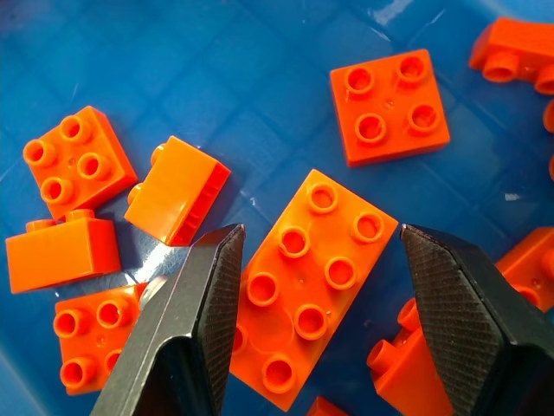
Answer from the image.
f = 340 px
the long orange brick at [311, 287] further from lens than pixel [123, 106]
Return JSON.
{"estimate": false}
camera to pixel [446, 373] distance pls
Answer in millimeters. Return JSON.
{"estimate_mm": 75}
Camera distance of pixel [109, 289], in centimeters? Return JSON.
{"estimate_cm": 11.6}
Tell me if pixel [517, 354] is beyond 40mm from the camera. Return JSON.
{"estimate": true}
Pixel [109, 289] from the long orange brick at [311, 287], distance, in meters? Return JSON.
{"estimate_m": 0.069}
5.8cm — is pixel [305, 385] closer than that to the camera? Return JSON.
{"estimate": false}
